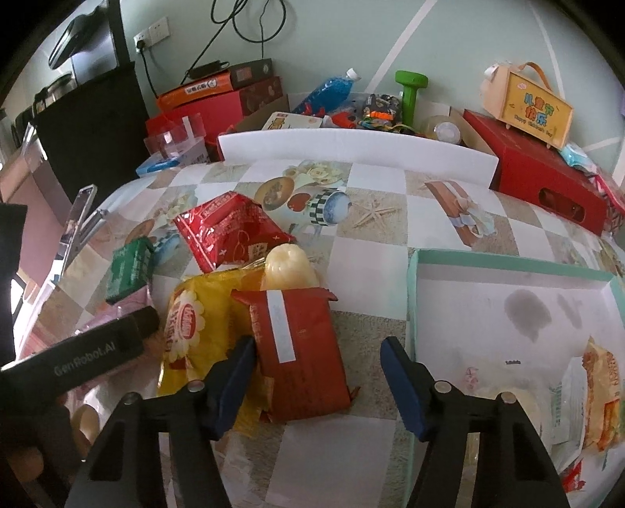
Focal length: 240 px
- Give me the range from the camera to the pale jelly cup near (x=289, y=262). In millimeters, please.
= 144
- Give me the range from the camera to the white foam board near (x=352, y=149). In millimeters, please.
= 277
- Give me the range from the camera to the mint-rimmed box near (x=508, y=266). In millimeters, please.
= 144
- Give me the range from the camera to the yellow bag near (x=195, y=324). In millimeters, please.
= 109
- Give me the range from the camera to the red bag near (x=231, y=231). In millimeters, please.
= 151
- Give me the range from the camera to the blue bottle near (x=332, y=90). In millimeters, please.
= 398
